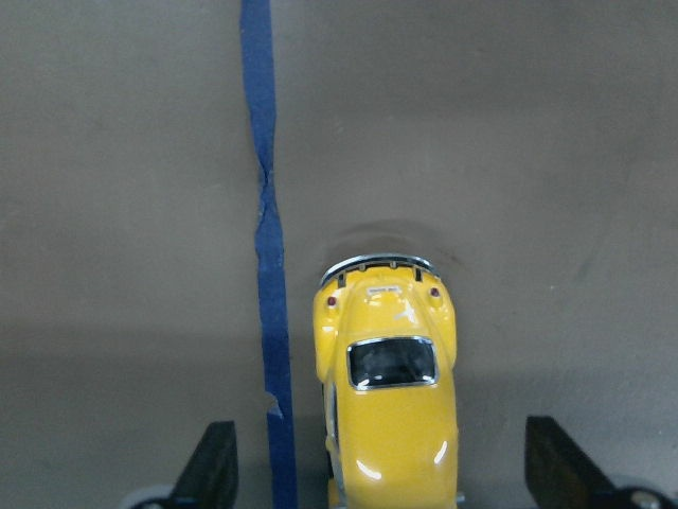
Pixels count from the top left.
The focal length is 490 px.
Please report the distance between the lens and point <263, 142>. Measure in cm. 16.5 centimetres.
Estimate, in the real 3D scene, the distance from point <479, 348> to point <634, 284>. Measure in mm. 61 millimetres.
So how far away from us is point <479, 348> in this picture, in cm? 18.5 centimetres.
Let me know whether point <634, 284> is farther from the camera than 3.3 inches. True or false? True.
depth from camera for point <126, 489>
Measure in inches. 7.7 inches.
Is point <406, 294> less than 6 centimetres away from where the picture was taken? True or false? False.
